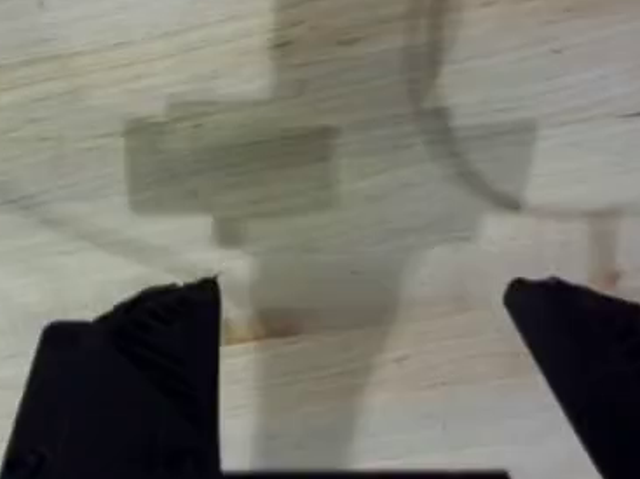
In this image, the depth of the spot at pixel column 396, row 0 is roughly 279 mm.
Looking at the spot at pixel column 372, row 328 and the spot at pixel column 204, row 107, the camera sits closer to the spot at pixel column 204, row 107.
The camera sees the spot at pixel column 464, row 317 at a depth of 346 mm.
